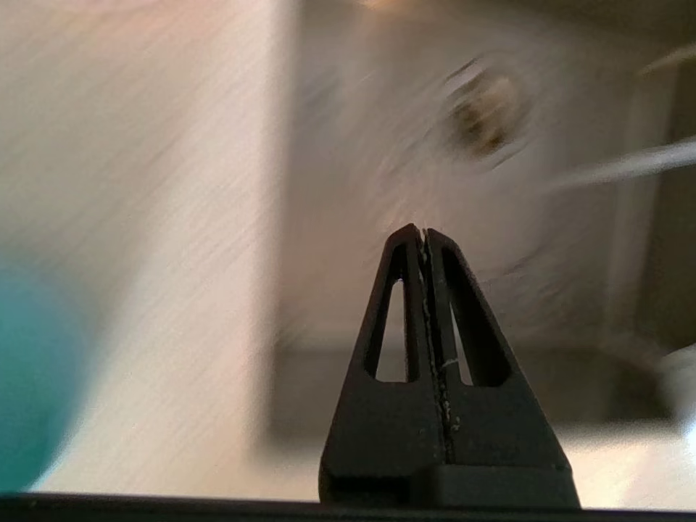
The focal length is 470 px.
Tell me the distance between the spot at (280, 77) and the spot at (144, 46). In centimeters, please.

They're about 9.1 centimeters apart.

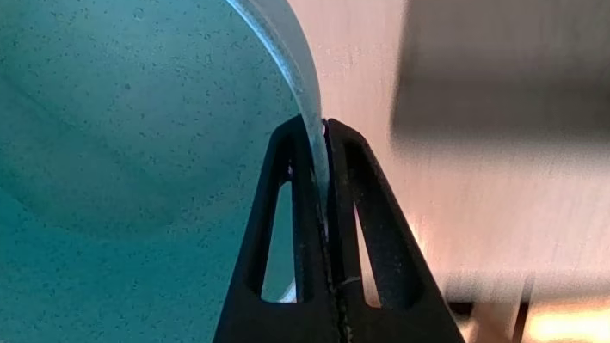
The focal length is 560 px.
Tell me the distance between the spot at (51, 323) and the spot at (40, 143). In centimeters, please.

They're about 5.2 centimeters apart.

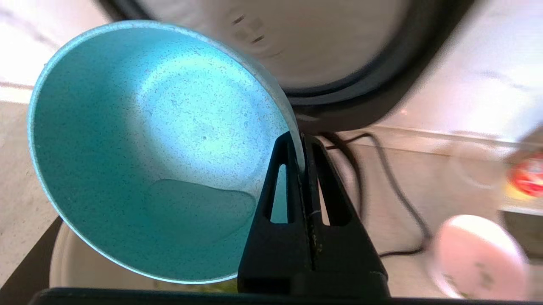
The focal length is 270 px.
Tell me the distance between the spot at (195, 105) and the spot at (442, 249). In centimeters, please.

They're about 43.3 centimeters apart.

